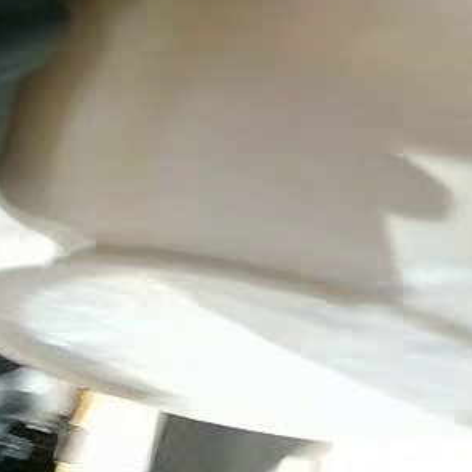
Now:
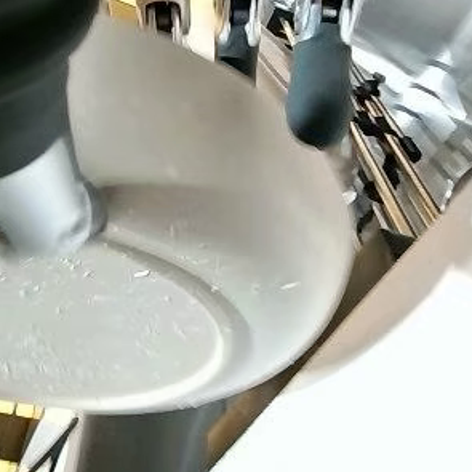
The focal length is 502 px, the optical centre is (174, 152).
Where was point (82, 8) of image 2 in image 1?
on the gripper
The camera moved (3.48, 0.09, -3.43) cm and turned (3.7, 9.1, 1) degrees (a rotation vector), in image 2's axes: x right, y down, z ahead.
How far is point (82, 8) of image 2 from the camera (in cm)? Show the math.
In image 1: it moves with the camera, so can't triangulate
Estimated depth ≈ 5.8 cm
